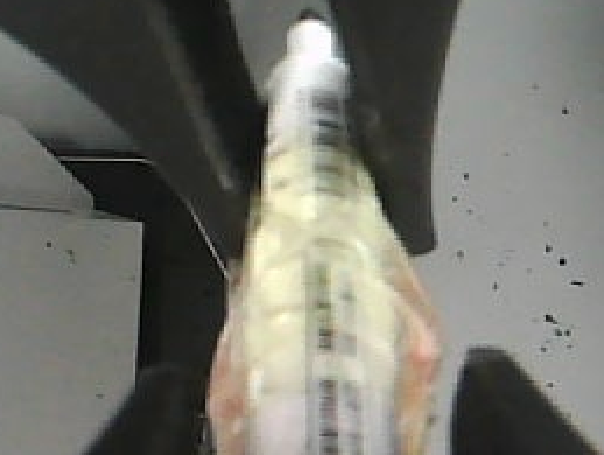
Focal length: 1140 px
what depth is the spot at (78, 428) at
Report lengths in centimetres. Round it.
80 cm

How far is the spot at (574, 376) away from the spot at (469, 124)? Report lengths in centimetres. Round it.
25 cm

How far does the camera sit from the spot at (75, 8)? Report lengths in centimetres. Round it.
11 cm

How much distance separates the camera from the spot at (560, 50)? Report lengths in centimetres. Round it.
110 cm

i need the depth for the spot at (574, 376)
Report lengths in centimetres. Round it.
105 cm

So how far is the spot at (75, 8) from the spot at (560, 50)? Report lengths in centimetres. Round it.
104 cm

